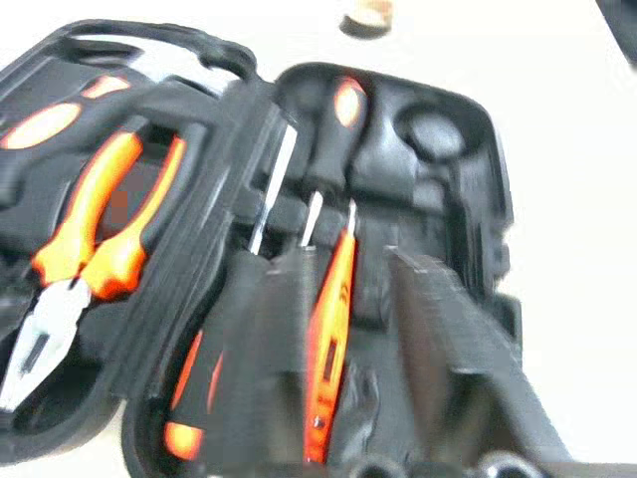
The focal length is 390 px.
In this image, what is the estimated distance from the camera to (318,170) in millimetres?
200

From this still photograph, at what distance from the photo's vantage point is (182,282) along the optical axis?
0.493ft

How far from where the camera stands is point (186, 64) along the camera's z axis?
0.24 m

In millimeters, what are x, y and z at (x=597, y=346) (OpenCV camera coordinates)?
(134, 50, 185)

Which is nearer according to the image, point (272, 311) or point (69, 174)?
point (272, 311)

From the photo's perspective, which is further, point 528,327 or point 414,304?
point 528,327

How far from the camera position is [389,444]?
0.14 meters

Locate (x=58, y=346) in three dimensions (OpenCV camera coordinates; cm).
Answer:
(-9.0, 3.7, 13.4)

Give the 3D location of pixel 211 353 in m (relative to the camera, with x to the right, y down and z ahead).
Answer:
(-0.038, 0.041, 0.141)

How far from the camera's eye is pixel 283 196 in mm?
190

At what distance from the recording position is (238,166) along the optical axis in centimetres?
18.9

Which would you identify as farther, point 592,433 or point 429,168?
point 429,168

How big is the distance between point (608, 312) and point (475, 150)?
0.358 feet

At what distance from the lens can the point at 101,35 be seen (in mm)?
235

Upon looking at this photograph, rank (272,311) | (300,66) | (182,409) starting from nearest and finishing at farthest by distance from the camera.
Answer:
(272,311) < (182,409) < (300,66)

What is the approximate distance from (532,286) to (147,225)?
0.19 m

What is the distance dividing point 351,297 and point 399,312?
3.54 inches

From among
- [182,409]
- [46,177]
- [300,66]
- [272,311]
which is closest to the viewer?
[272,311]

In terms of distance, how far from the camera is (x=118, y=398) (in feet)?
0.43

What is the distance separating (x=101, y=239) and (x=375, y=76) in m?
0.18

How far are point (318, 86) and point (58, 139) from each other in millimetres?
145

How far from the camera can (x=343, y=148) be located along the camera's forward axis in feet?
0.70

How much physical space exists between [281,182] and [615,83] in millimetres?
312
